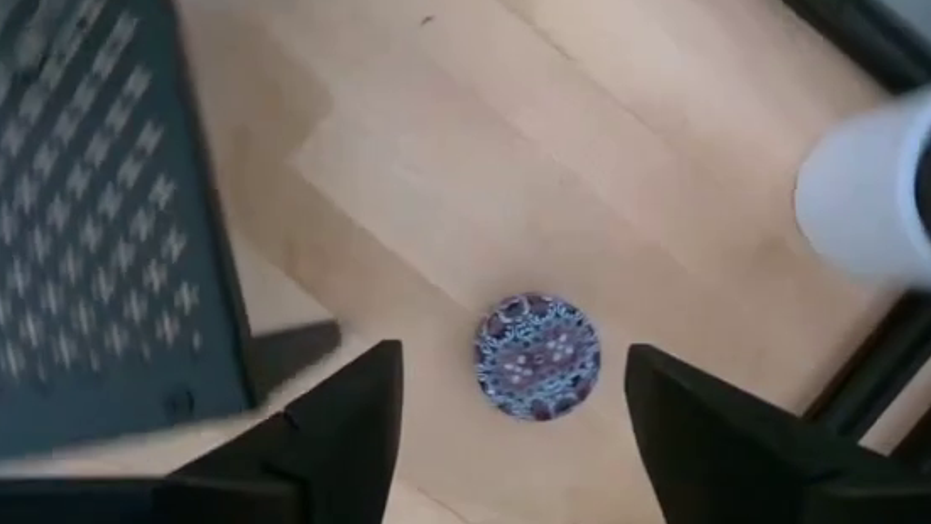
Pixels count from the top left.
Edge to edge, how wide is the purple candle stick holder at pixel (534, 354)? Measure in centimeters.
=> 6.0 cm
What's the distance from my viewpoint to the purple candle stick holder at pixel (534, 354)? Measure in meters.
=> 0.262 m
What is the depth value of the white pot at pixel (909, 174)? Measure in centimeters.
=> 23.3 cm
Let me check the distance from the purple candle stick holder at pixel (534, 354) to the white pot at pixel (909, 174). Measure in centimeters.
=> 18.0 cm
